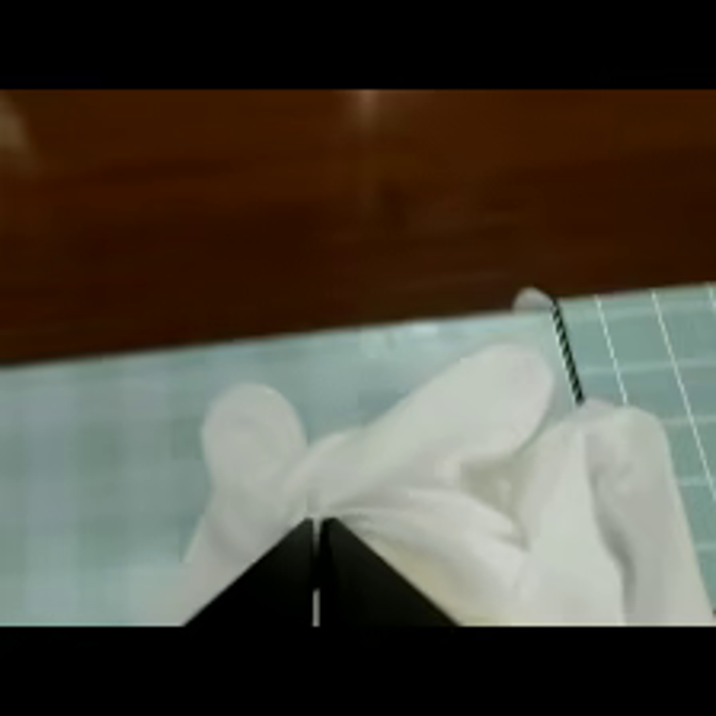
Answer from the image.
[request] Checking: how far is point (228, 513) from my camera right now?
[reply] 55.6 centimeters
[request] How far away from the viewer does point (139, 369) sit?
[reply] 59.9 centimeters
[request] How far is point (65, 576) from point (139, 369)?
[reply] 17.1 centimeters
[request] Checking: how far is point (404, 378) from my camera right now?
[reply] 59.4 centimeters
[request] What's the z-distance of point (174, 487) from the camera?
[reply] 56.8 centimeters
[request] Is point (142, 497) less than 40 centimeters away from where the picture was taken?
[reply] no
